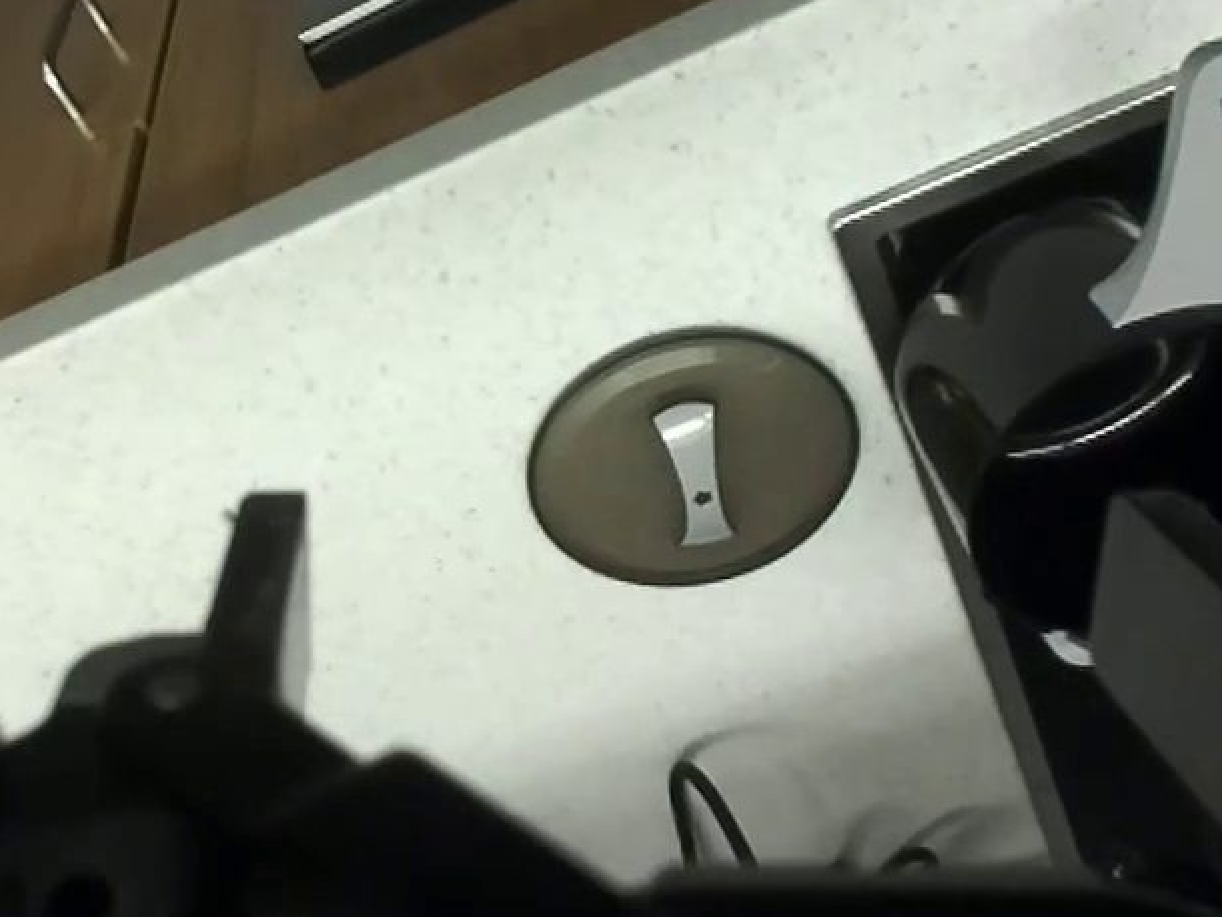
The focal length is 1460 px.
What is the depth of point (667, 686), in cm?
57.4
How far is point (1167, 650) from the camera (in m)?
0.143
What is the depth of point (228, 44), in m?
0.659
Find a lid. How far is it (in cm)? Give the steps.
Pixel: (697, 444)
Endpoints: (535, 509), (849, 404)
Span in pixels = √((849 − 535)² + (509 − 404)²) = 331 px
Actual span ≈ 11.1 cm
Depth = focal length × actual span / span in pixels = 1460 × 11.1 / 331 = 49.0 cm
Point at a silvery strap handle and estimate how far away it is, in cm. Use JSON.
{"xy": [1195, 264], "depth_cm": 36.4}
